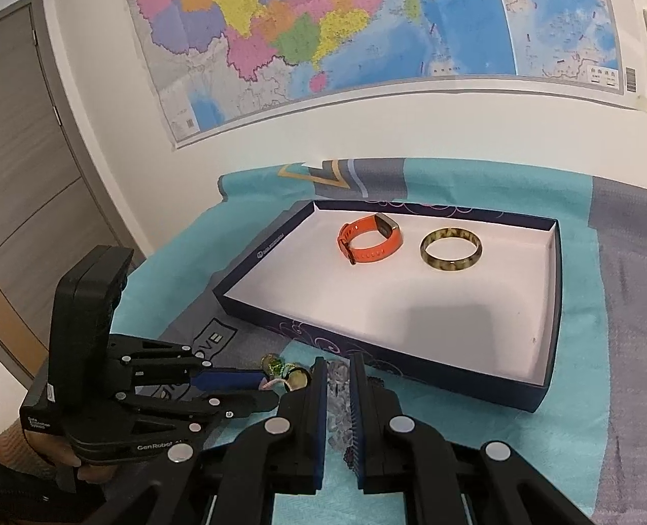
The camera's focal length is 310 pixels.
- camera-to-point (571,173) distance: 27.1 centimetres
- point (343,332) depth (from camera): 24.7 centimetres
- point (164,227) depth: 111.3 centimetres
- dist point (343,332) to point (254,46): 47.5 centimetres
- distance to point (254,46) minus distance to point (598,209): 16.5 centimetres
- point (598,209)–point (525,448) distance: 29.9 centimetres
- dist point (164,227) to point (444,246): 111.7 centimetres
